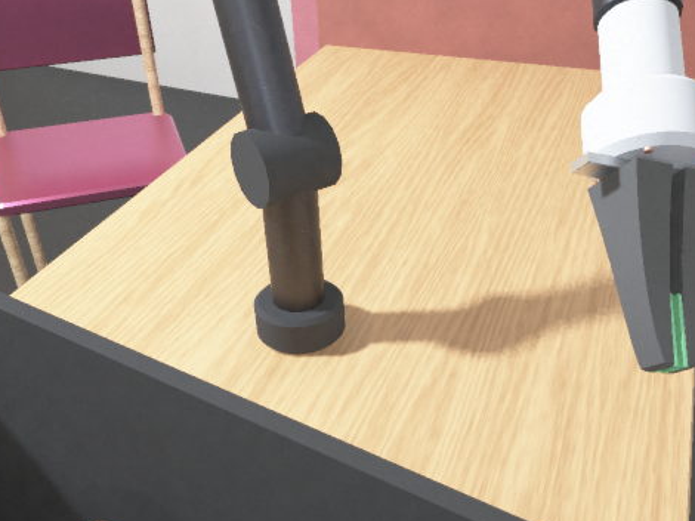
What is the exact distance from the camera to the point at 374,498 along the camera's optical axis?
10.70 inches

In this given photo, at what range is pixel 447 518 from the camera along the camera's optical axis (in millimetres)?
255

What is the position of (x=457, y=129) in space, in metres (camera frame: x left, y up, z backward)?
(-0.147, 0.173, -1.092)

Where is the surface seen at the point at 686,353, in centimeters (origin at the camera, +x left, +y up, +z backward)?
(-15.8, -4.3, -36.7)

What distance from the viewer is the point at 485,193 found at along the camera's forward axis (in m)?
0.93

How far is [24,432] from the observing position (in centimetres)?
41.4

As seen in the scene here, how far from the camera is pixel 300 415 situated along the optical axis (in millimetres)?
621

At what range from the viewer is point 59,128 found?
208.7 cm

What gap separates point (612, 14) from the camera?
42.0 centimetres

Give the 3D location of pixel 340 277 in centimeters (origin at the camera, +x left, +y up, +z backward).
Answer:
(0.6, -1.7, -78.9)

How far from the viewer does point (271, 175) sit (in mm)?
596

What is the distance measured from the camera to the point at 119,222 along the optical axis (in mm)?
900
